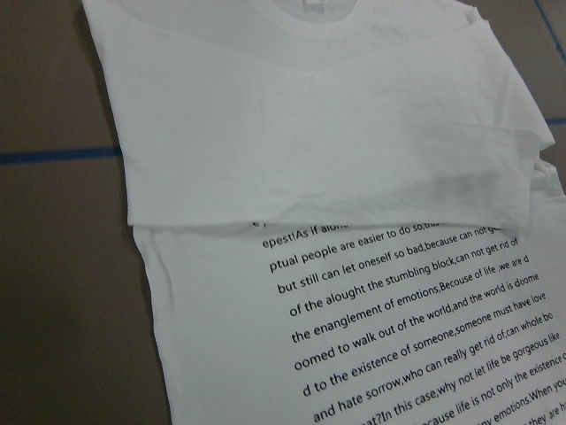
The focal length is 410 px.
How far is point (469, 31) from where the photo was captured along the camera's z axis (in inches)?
22.96

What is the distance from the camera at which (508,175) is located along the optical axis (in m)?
0.51

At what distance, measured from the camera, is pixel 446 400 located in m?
0.39

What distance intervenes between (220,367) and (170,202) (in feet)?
0.48

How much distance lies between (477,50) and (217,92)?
38.8cm

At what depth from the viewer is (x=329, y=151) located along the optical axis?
1.427 ft

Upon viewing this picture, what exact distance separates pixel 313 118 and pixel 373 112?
7.9 cm

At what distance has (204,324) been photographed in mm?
339

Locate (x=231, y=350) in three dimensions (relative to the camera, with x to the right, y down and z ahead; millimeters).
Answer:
(-43, 111, 339)

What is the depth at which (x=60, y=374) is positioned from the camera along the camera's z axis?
0.968 ft

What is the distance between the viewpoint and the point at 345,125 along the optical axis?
453mm

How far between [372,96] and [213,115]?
194 millimetres

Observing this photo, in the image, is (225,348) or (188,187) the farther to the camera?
(188,187)

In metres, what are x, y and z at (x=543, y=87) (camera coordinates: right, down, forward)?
(0.387, -0.190, 0.610)

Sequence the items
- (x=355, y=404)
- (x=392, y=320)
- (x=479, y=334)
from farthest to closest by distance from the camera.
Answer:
(x=479, y=334) → (x=392, y=320) → (x=355, y=404)

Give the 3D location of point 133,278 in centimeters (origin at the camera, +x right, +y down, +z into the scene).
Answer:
(-12.1, 5.1, 33.3)

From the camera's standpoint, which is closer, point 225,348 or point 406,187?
point 225,348

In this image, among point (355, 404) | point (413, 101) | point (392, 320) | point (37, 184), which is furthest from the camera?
point (413, 101)

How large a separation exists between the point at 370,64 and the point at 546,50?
1.144 feet

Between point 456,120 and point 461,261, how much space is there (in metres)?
0.18

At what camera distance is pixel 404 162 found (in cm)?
46.3

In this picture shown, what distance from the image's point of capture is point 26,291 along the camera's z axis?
30.5 centimetres
